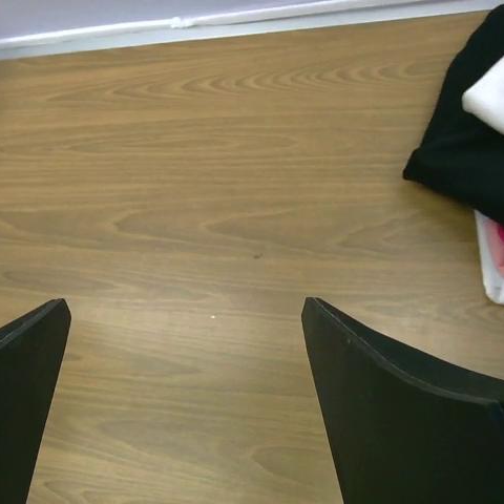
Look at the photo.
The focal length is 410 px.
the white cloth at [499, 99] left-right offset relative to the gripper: right by 21 centimeters
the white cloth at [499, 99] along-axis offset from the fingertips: 17 centimeters
